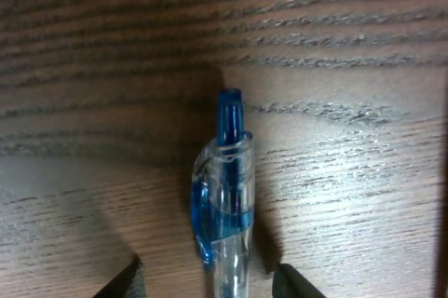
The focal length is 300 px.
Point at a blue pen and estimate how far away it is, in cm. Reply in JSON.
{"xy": [223, 187], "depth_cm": 7.1}
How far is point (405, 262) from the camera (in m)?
0.099
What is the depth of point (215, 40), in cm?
6.1
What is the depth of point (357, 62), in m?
0.065
